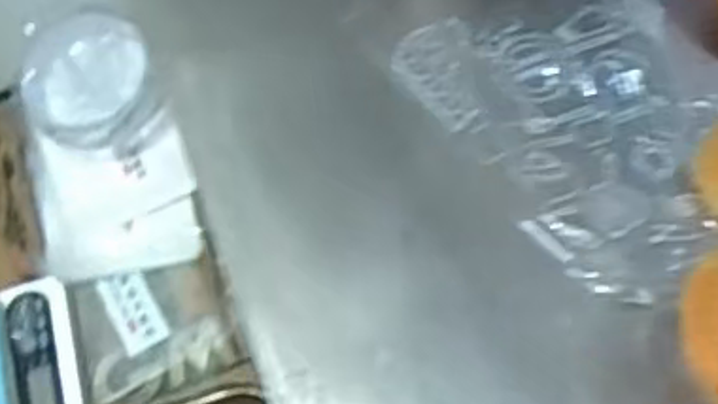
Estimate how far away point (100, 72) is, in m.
0.827
